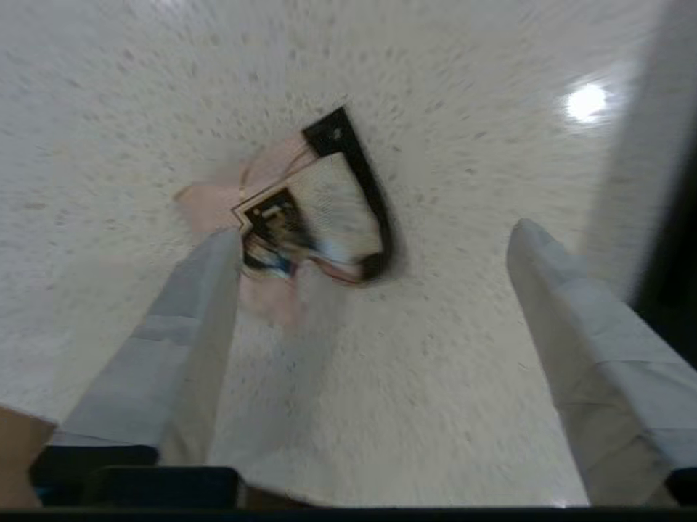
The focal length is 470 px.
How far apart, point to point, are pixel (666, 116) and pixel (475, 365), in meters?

0.146 m.

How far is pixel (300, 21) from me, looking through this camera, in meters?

0.216 m.

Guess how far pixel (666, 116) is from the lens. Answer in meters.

0.221 m.

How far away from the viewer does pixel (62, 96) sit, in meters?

0.219 m.

